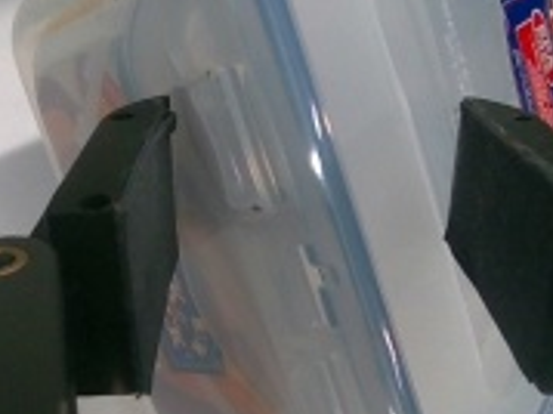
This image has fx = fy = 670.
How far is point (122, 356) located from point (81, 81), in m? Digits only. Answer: 0.072
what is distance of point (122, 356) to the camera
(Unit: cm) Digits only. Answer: 8.1
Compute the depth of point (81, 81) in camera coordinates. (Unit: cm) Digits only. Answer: 13.5
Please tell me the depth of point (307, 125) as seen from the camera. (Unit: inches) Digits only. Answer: 3.7
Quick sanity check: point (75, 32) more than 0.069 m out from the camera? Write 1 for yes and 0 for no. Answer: 1
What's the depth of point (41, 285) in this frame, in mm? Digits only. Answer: 69
